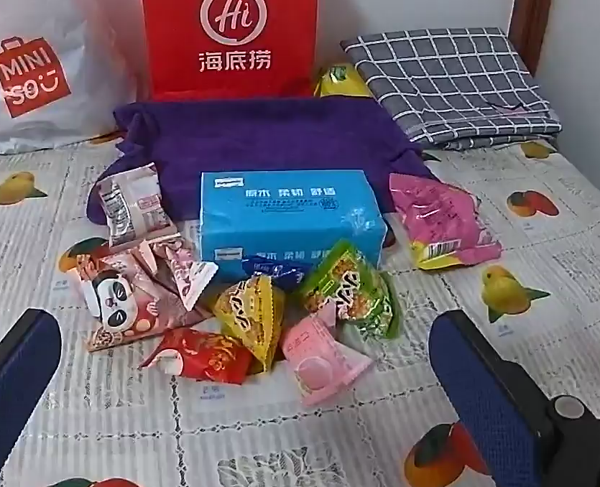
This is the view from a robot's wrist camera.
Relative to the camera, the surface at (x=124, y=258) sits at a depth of 36.2 centimeters.
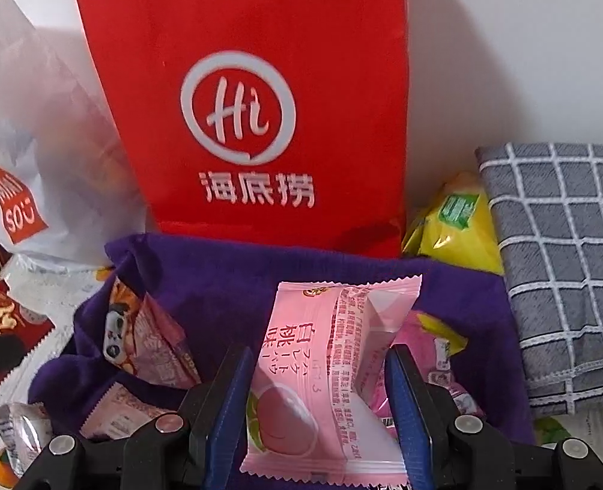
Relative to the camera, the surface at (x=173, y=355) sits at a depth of 24.1 centimeters.
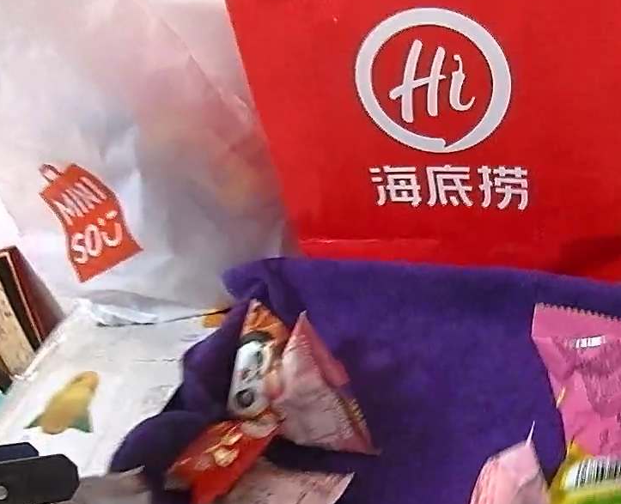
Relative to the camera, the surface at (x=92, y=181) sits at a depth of 36.2 centimeters.
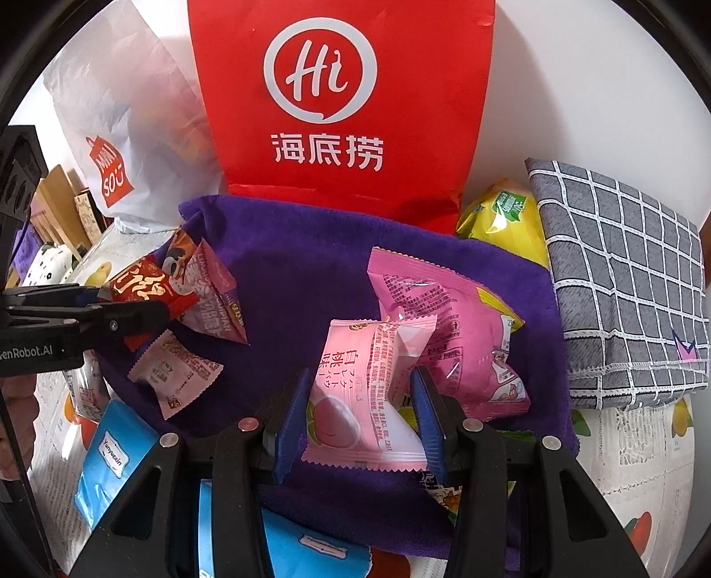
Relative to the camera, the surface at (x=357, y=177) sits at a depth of 19.8 centimeters.
